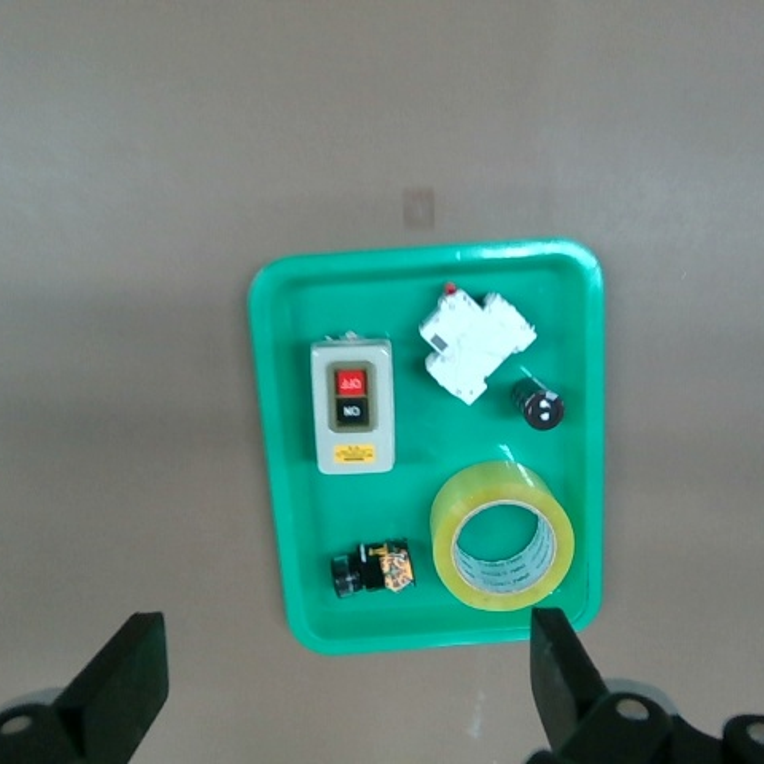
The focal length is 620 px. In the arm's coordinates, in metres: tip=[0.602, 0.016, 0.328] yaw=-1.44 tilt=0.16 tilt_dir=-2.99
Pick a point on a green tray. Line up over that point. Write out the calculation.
Green tray: pixel (309, 298)
Where the gripper would land: (373, 377)
Offset right in the picture ≈ -0.050 m
Offset up in the picture ≈ 0.053 m
Picture right, in the arm's axes = (cos(yaw), sin(yaw)) = (cos(-1.44), sin(-1.44)) = (0.130, -0.991)
Picture up, in the arm's axes = (-sin(yaw), cos(yaw)) = (0.991, 0.130)
Move = offset right * picture right + offset up * picture up = -0.050 * (0.130, -0.991) + 0.053 * (0.991, 0.130) = (0.046, 0.056) m
Target = tip + move = (0.602, 0.016) + (0.046, 0.056) = (0.648, 0.072) m
Length of the move = sqrt(0.046^2 + 0.056^2) = 0.072 m
Lined up before the move (within 0.02 m)? 0.072 >= 0.02, so no
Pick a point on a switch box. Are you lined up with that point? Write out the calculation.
Switch box: pixel (350, 370)
Where the gripper would land: (373, 377)
Offset right in the picture ≈ -0.016 m
Offset up in the picture ≈ 0.006 m
Picture right, in the arm's axes = (cos(yaw), sin(yaw)) = (cos(-1.44), sin(-1.44)) = (0.130, -0.991)
Picture up, in the arm's axes = (-sin(yaw), cos(yaw)) = (0.991, 0.130)
Move = offset right * picture right + offset up * picture up = -0.016 * (0.130, -0.991) + 0.006 * (0.991, 0.130) = (0.004, 0.017) m
Target = tip + move = (0.602, 0.016) + (0.004, 0.017) = (0.606, 0.033) m
Length of the move = sqrt(0.004^2 + 0.017^2) = 0.017 m
Lined up (within 0.02 m)? 0.017 < 0.02, so yes
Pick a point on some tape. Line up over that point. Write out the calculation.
Tape: pixel (514, 581)
Where the gripper would land: (373, 377)
Offset right in the picture ≈ 0.109 m
Offset up in the picture ≈ -0.177 m
Picture right, in the arm's axes = (cos(yaw), sin(yaw)) = (cos(-1.44), sin(-1.44)) = (0.130, -0.991)
Picture up, in the arm's axes = (-sin(yaw), cos(yaw)) = (0.991, 0.130)
Move = offset right * picture right + offset up * picture up = 0.109 * (0.130, -0.991) + (-0.177) * (0.991, 0.130) = (-0.161, -0.131) m
Target = tip + move = (0.602, 0.016) + (-0.161, -0.131) = (0.441, -0.115) m
Length of the move = sqrt((-0.161)^2 + (-0.131)^2) = 0.208 m
Lined up before the move (within 0.02 m)? 0.208 >= 0.02, so no
